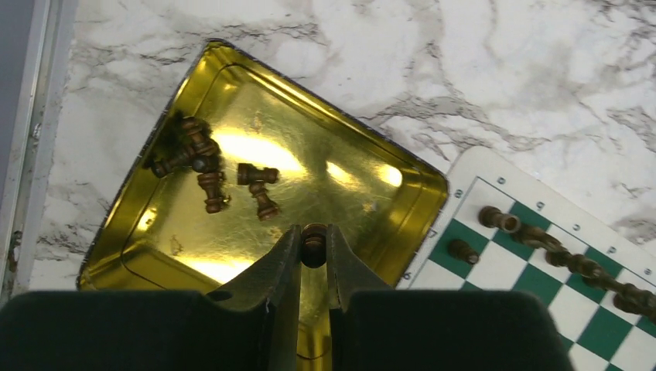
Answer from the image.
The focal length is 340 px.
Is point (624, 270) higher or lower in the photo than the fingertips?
Point (624, 270) is lower in the photo.
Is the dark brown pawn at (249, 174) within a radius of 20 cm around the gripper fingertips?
Yes.
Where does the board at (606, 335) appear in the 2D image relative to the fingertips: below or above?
The board at (606, 335) appears below the fingertips in the 2D image.
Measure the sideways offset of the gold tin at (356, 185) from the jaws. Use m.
Around 0.026 m to the right.
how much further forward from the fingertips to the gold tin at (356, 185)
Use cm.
Approximately 8.0 cm.
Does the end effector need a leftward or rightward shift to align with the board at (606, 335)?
For the board at (606, 335), it's right.
